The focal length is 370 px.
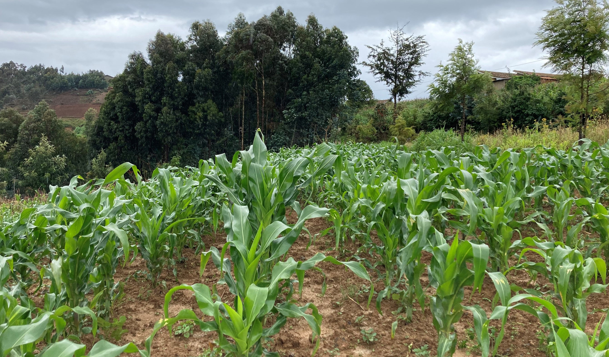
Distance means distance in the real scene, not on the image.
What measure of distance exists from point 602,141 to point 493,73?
74.4 ft

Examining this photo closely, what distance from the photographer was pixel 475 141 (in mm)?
13402

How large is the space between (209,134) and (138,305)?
1171 inches

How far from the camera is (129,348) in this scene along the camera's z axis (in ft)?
4.11

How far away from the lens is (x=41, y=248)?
96.9 inches

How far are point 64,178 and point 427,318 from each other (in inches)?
1722

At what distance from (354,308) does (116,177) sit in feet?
6.18

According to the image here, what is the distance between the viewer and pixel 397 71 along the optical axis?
1188 inches

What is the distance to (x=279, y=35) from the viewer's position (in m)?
29.4

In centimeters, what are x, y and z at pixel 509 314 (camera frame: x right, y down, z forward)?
(134, 90, 242)

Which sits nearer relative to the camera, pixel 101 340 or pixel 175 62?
pixel 101 340

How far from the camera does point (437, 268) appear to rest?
1882 mm

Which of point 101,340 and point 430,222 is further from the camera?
point 430,222

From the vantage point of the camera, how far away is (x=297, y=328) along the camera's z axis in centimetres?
230

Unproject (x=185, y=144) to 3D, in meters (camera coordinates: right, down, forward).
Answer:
(-10.06, -2.86, 30.93)

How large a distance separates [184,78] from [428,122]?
20.0 m

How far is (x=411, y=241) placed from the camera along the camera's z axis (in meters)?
2.08

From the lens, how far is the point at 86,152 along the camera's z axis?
4005cm

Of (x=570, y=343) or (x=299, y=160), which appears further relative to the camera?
(x=299, y=160)

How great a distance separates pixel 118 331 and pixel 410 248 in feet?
5.83

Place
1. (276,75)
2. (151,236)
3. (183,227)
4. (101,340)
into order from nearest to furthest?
(101,340) → (151,236) → (183,227) → (276,75)

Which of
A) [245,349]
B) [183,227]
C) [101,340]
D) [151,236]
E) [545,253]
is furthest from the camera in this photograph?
[183,227]

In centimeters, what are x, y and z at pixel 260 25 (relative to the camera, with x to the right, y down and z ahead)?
(-347, -1190, 2880)
